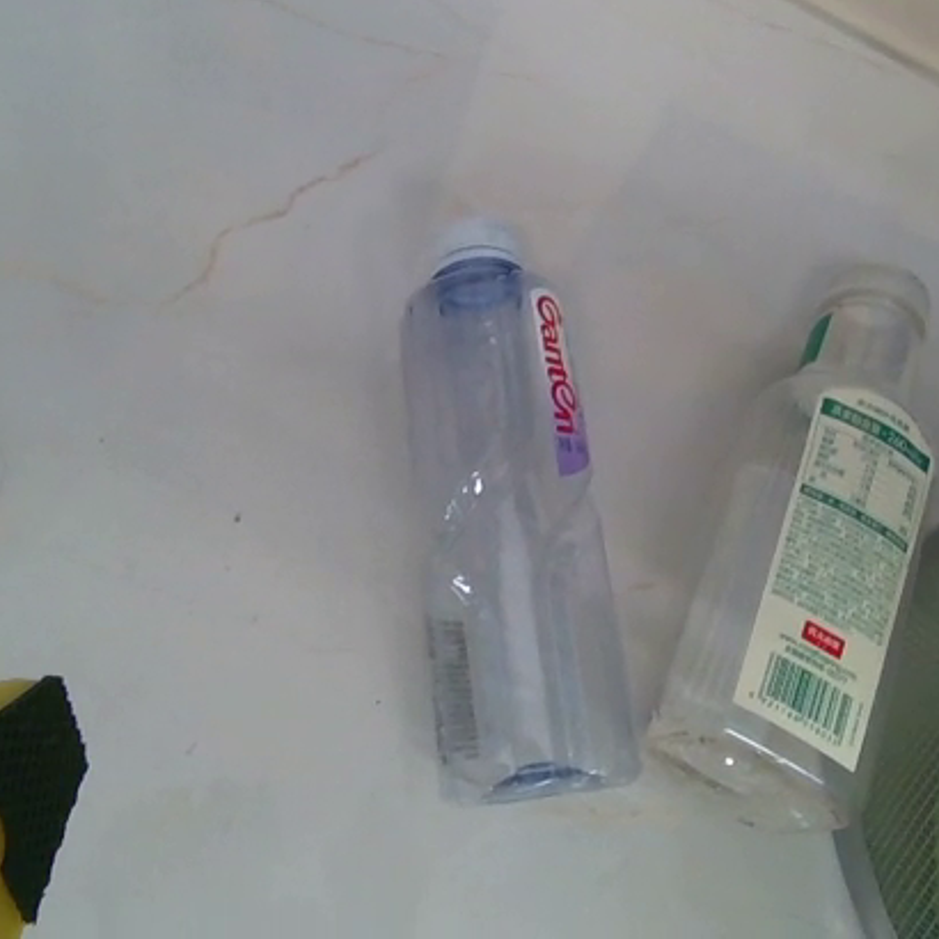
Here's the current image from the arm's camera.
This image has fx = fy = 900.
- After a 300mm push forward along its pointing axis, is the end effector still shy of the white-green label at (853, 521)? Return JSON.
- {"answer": false}
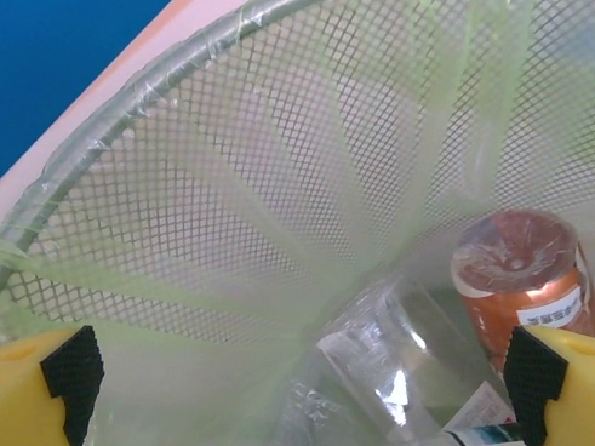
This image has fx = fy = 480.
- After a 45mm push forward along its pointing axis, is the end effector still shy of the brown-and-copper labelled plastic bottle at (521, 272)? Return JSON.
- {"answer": true}
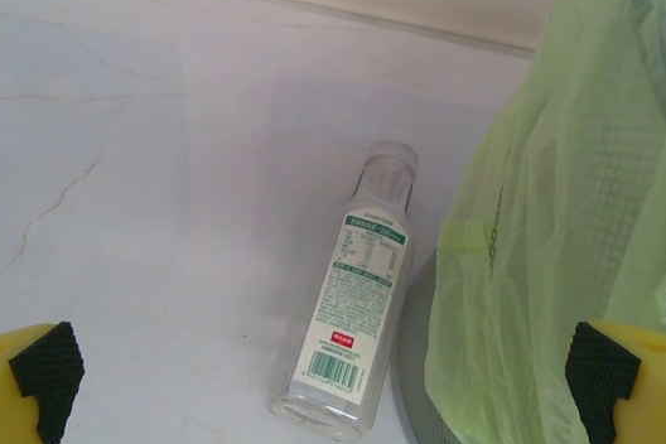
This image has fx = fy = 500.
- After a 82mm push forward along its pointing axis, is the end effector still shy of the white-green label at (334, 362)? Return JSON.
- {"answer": true}
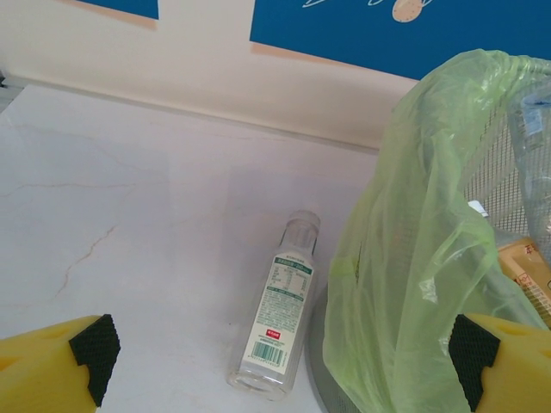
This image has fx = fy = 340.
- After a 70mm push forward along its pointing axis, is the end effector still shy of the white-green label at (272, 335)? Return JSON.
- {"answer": true}
